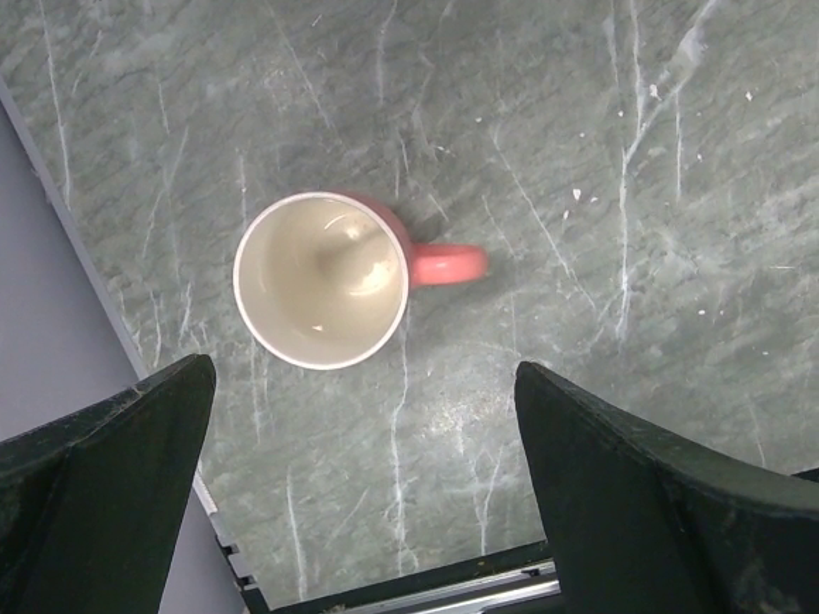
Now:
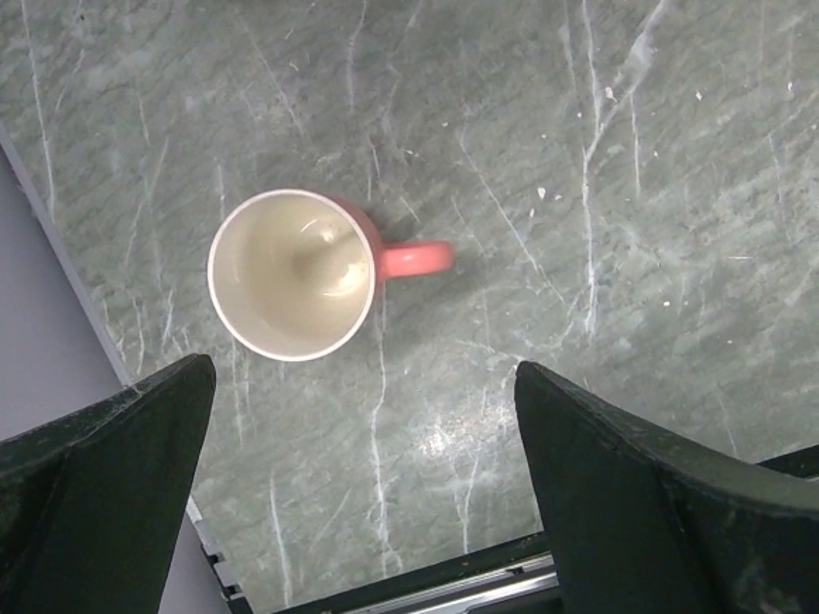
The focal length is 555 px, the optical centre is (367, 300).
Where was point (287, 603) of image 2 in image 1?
[301, 597]
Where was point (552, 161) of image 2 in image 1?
[590, 161]
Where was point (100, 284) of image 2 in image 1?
[117, 275]
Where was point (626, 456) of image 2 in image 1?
on the gripper
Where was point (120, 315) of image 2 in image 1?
[137, 307]
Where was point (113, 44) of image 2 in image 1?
[132, 26]
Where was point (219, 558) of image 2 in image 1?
[234, 550]
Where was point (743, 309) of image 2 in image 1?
[781, 320]
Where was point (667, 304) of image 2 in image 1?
[702, 312]
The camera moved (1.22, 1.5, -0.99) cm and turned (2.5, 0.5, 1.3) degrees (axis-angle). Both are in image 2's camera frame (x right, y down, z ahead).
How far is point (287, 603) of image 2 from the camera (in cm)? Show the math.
Match in image 1: (301, 597)
Lens distortion: small
Corrected for the turn = (301, 597) rotated by (-2.5, -0.5, -1.3) degrees = (302, 631)
Disparity in y = 631 − 603 = 28 px
Pixels from centre = 631 − 300 = 331 px
Depth = (focal length × move down − pixels from centre × move ahead) ÷ disparity = (555 × 1.5 − 331 × (-0.99)) ÷ 28 = (832.5 − (-327.69)) ÷ 28 = 1160.19 ÷ 28 = 41.4 cm
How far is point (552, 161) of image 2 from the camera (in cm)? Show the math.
Match in image 1: (590, 161)
Lens distortion: small
Corrected for the turn = (590, 161) rotated by (-2.5, -0.5, -1.3) degrees = (579, 182)
Disparity in x = 579 − 552 = 27 px
Pixels from centre = 579 − 367 = 212 px
Depth = (focal length × move right − pixels from centre × move ahead) ÷ disparity = (555 × 1.22 − 212 × (-0.99)) ÷ 27 = (677.1 − (-209.88)) ÷ 27 = 886.98 ÷ 27 = 32.9 cm
